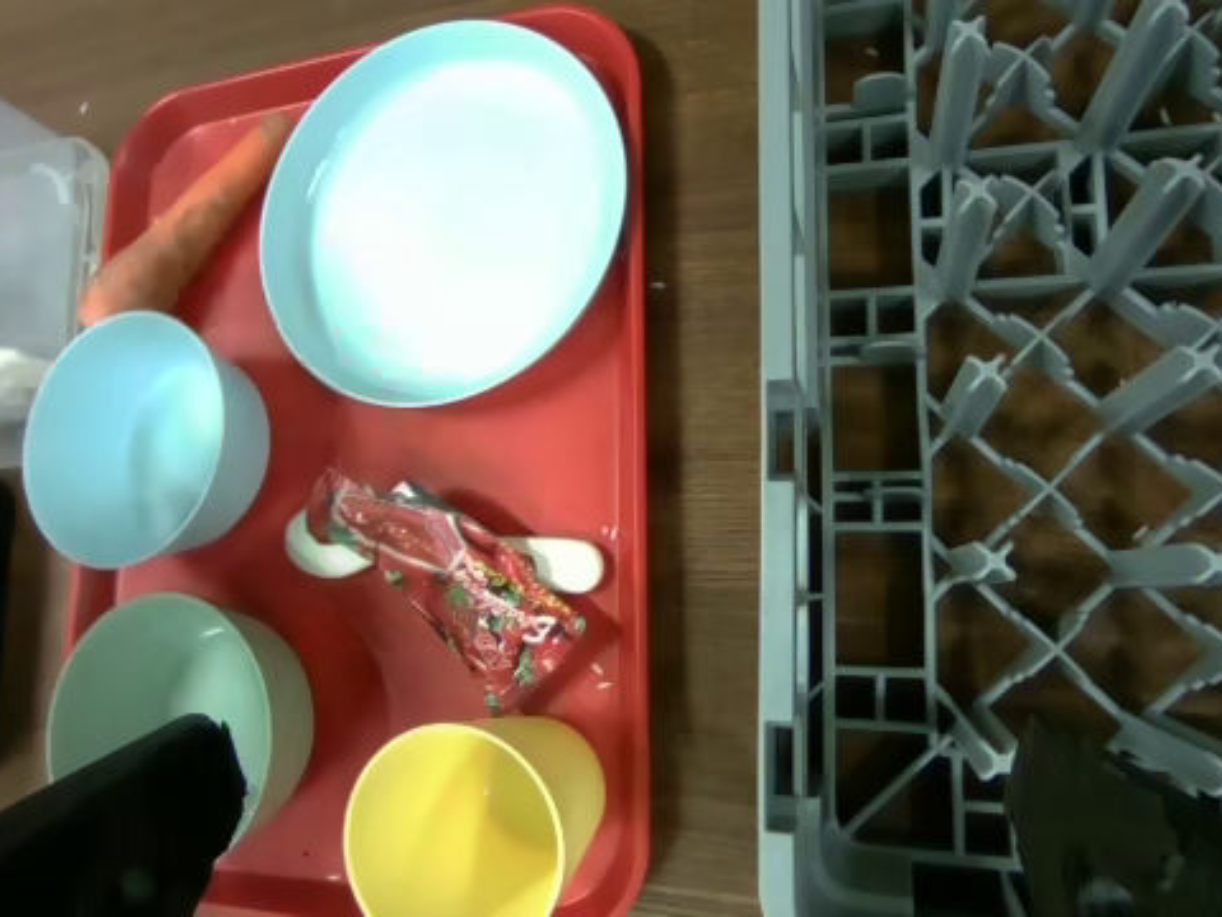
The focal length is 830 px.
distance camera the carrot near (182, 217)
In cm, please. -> 41.2 centimeters
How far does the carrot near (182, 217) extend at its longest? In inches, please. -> 4.8 inches
